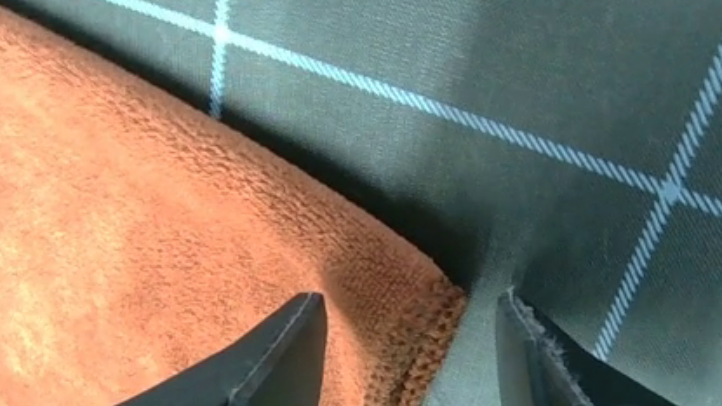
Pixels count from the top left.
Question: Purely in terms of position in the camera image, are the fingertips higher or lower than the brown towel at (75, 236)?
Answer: Lower

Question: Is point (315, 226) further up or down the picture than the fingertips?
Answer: Up

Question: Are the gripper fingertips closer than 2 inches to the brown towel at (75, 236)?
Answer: No

